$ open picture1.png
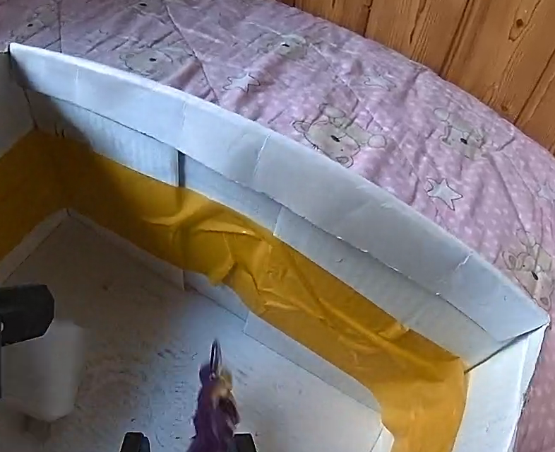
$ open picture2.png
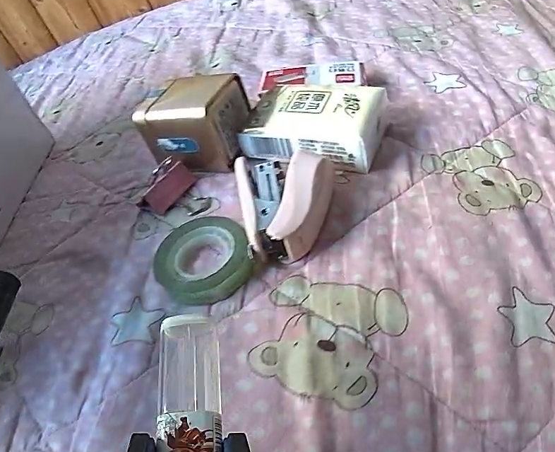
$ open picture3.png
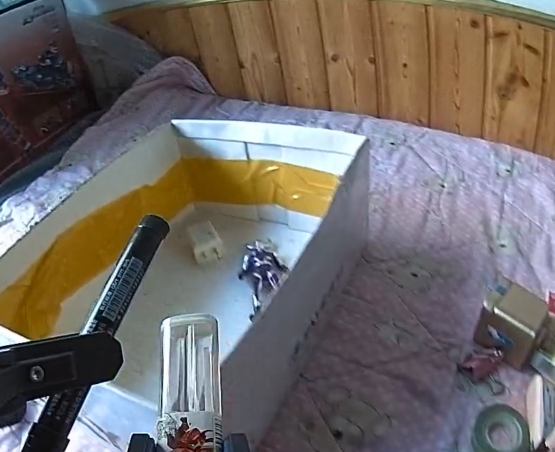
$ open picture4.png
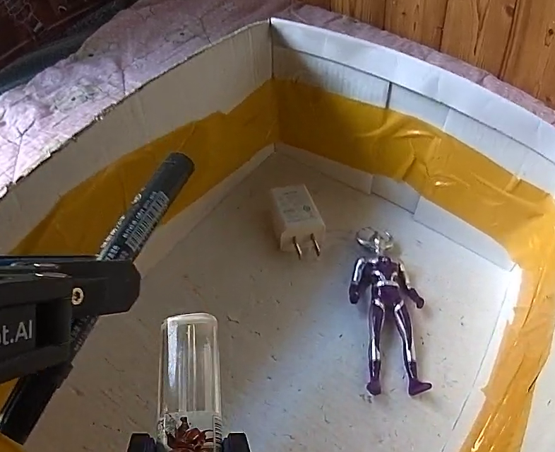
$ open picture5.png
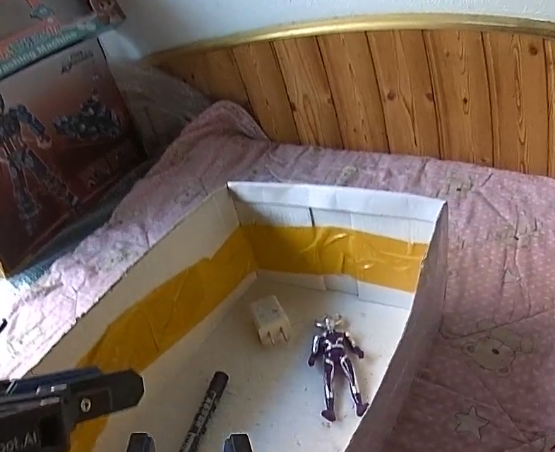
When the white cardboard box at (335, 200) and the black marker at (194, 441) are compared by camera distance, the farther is the white cardboard box.
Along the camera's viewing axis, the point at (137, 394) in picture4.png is 0.22 m out.
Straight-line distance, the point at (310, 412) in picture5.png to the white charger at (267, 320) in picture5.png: 0.10 m.
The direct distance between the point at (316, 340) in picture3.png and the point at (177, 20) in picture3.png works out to 0.75 m.
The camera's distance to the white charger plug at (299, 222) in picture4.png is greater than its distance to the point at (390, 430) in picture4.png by 0.07 m.
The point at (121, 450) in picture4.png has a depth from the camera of 0.20 m.
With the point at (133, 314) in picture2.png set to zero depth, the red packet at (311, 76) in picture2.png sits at 0.09 m.
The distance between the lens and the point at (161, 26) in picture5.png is 0.85 m.
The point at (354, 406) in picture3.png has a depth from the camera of 0.30 m.
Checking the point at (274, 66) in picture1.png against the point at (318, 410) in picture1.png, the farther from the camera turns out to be the point at (274, 66) in picture1.png.
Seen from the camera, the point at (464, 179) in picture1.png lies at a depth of 0.32 m.
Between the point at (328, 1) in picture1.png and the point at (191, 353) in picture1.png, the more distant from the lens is the point at (328, 1) in picture1.png.
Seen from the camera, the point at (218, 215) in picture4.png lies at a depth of 0.32 m.
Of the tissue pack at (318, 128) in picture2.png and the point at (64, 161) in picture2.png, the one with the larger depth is the point at (64, 161) in picture2.png.
